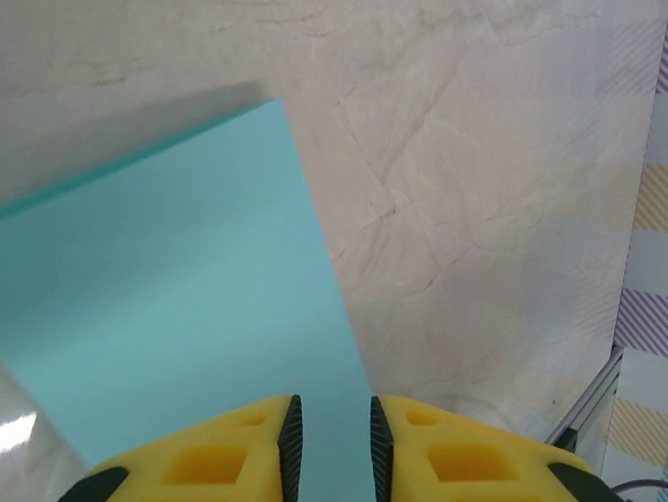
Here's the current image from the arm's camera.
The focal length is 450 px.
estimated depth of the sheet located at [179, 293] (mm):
123
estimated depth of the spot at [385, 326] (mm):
215
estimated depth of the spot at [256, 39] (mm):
137
